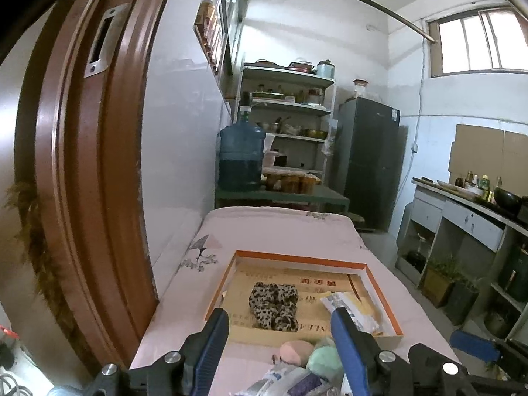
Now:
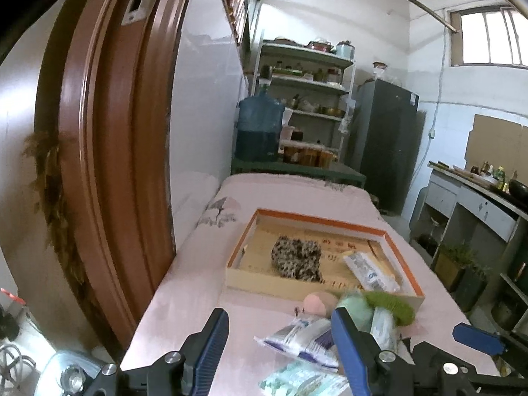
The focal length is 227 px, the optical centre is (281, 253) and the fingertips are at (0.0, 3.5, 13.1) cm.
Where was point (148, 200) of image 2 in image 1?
[126, 257]
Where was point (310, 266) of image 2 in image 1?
[286, 313]
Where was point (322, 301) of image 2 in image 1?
[296, 352]
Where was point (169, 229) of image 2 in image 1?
[150, 278]
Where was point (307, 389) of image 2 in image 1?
out of view
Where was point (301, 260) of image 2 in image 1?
[277, 307]
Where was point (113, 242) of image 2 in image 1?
[98, 297]
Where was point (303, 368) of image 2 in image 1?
out of view
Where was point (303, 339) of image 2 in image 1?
[274, 393]
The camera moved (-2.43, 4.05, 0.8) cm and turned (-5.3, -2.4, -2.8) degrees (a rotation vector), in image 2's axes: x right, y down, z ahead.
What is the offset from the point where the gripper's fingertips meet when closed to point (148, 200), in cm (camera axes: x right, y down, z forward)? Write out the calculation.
Same point in image 1: (126, 257)
Lens distortion: too large to triangulate
Depth ~ 24.4 cm
Right of the camera ~ -16.7 cm
Down from the camera ~ -6.7 cm
Offset = (right, down, depth) - fingertips = (-16.7, -6.7, 24.4) - (0.0, 3.5, 13.1) = (-16.7, -10.2, 11.3) cm
Between the fingers? no
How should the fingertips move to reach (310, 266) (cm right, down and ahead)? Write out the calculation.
Same point in image 1: (286, 313)
Lens distortion: too large to triangulate
Depth ~ 32.6 cm
Right of the camera = (x - centre x) * depth / focal length = (310 - 281) * 32.6 / 227 = 4.2 cm
Down from the camera = (y - centre y) * depth / focal length = (266 - 253) * 32.6 / 227 = 1.9 cm
Offset = (right, down, depth) - fingertips = (4.2, 1.9, 32.6) - (0.0, 3.5, 13.1) = (4.2, -1.6, 19.5) cm
Between the fingers? no
